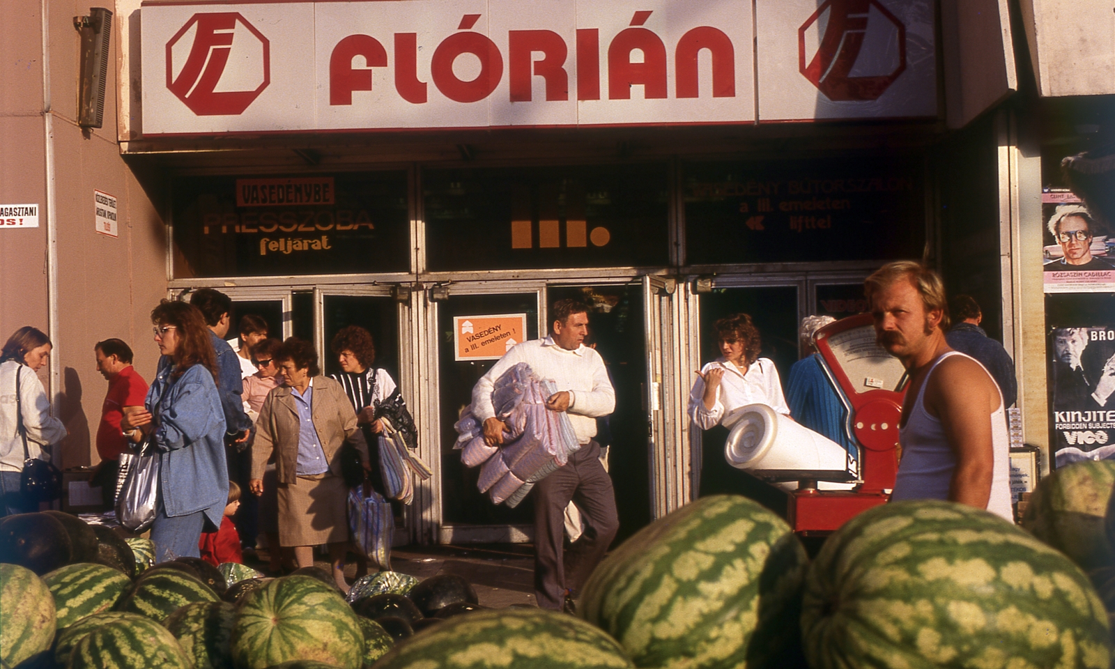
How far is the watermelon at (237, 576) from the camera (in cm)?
340.2
